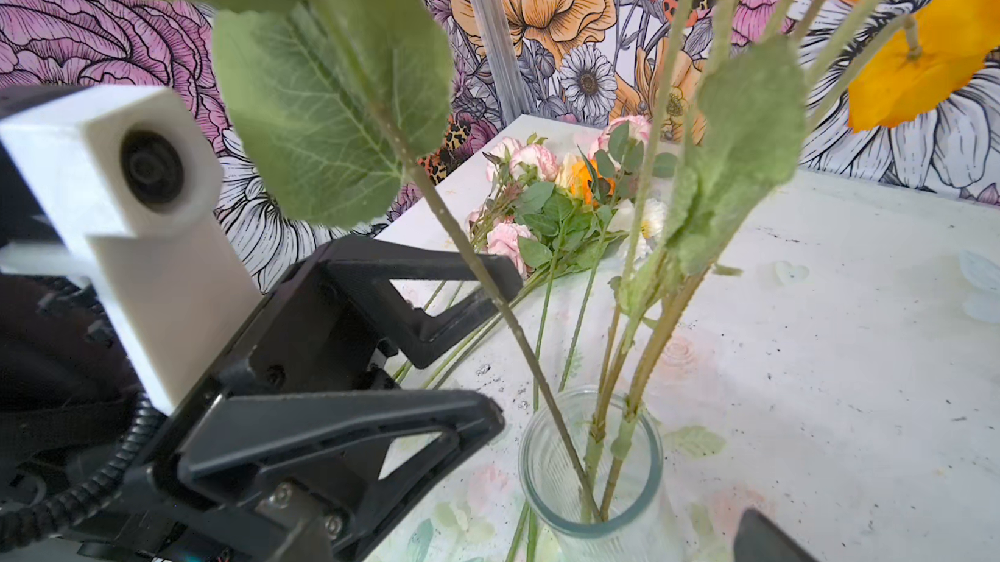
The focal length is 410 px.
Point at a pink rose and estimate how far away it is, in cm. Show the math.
Location: (531, 154)
Edge pixels: (510, 158), (558, 164)
Span in the image = √((558 - 510)² + (164 - 158)²) = 48 px
Physical span ≈ 7.6 cm
Depth = focal length × physical span / span in the image = 410 × 7.6 / 48 = 64.9 cm
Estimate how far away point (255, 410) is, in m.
0.117
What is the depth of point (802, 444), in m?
0.349
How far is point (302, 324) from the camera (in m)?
0.154
